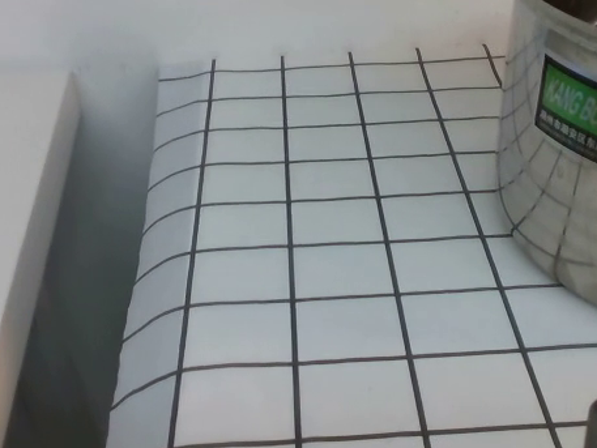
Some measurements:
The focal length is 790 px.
**Question:** Give me the range from the camera to the point at column 144, row 250.
A) 277.2cm
B) 44.0cm
C) 81.3cm
D) 150.1cm
**Answer:** B

**Question:** Give me the range from the camera to the point at column 524, row 257.
A) 77.2cm
B) 145.9cm
C) 40.9cm
D) 275.6cm
**Answer:** C

**Question:** Give me the range from the camera to the point at column 551, row 114.
A) 35.4cm
B) 71.1cm
C) 17.6cm
D) 142.8cm
**Answer:** A

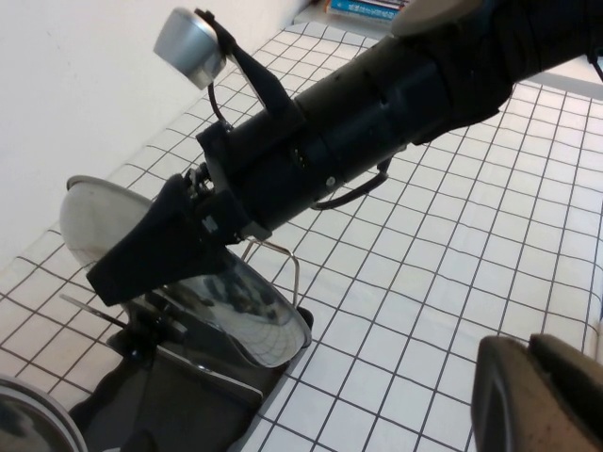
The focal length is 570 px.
**Question:** Give me the range from the camera to the point at column 544, row 141.
A) 90.3cm
B) 46.4cm
C) 23.9cm
D) 175.5cm
**Answer:** A

**Question:** Give me the range from the camera to the point at column 160, row 389.
A) 34.0cm
B) 56.7cm
C) 20.4cm
**Answer:** B

**Question:** Give me the range from the camera to the point at column 176, row 131.
A) 47.9cm
B) 89.1cm
**Answer:** B

